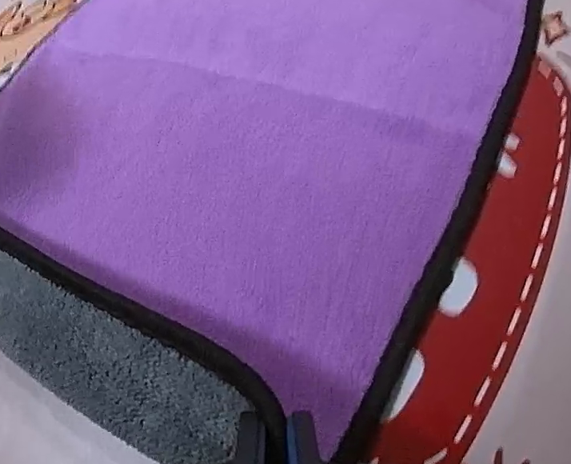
The camera's distance to the spot at pixel x=356, y=76 comes out to 21.3 centimeters.
The camera's distance to the spot at pixel x=81, y=22 comes out to 29.4 centimeters.
The camera's distance to the spot at pixel x=305, y=157 comes out to 19.5 centimeters.
The camera's distance to the spot at pixel x=19, y=286 comes out to 16.4 centimeters.
The camera's distance to the spot at pixel x=368, y=50 comes out to 22.0 centimeters.
The camera's distance to the spot at pixel x=473, y=458 comes out to 13.1 centimeters.
Along the camera's viewing axis, the spot at pixel x=504, y=282 is 15.7 centimeters out.
From the spot at pixel x=356, y=76 to the spot at pixel x=305, y=157 it is 5.1 centimeters.
